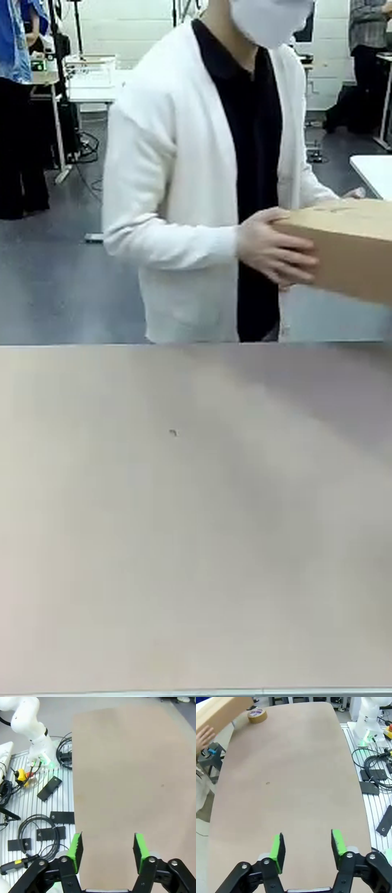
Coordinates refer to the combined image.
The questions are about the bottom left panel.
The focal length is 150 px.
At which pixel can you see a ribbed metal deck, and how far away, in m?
[26,808], 0.741 m

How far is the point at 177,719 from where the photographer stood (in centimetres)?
195.5

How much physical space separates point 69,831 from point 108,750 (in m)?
0.41

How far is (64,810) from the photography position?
2.329ft

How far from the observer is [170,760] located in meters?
0.59

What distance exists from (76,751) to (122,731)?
0.25 m

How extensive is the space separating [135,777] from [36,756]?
0.57 metres

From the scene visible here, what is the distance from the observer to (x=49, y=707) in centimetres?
246.7

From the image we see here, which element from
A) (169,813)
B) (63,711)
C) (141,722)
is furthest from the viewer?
(63,711)

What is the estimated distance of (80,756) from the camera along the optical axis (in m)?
0.65

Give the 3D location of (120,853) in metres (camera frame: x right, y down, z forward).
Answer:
(0.073, 0.192, 0.458)

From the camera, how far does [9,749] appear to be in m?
0.89

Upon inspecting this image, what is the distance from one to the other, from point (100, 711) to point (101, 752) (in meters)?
0.35

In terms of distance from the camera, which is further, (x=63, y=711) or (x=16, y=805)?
(x=63, y=711)

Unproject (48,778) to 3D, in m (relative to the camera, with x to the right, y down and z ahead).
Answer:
(-0.278, -0.094, 0.803)

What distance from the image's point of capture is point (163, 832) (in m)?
0.47

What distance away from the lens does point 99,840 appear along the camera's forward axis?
48.5 centimetres

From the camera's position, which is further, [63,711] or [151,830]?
[63,711]
